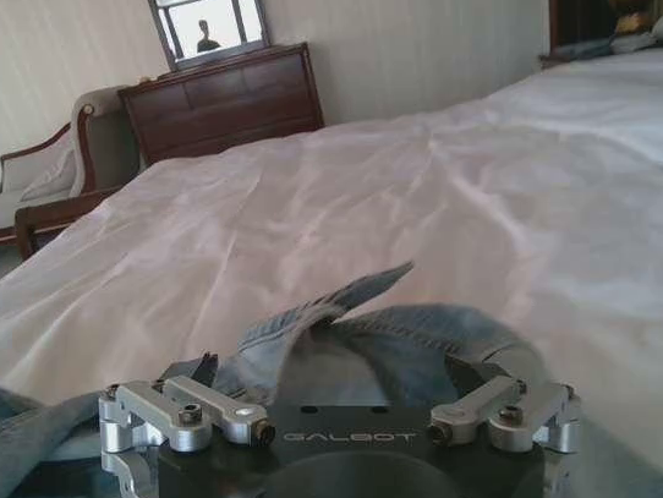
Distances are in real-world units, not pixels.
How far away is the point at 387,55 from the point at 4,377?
126.44 inches

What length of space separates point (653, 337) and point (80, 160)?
115.96 inches

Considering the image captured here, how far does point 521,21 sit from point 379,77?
0.987 meters

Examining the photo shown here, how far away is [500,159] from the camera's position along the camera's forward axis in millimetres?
836

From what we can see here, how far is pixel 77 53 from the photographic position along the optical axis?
316.6cm

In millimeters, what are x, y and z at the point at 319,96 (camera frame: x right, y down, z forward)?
(-84, -1067, 3345)

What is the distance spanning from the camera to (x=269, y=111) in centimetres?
288.4

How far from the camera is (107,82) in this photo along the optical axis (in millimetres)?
3239

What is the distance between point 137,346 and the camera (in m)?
0.496

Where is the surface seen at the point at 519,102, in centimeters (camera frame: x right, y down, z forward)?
(45.4, -35.6, 117.9)

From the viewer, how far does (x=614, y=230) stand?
0.515 meters

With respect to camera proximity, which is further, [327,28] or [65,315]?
[327,28]

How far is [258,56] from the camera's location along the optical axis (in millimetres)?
2770

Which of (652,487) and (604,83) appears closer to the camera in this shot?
(652,487)

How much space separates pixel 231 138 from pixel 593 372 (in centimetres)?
281.1

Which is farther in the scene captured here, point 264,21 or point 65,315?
point 264,21

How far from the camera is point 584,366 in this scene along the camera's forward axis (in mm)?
360

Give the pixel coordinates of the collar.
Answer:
(340, 307)
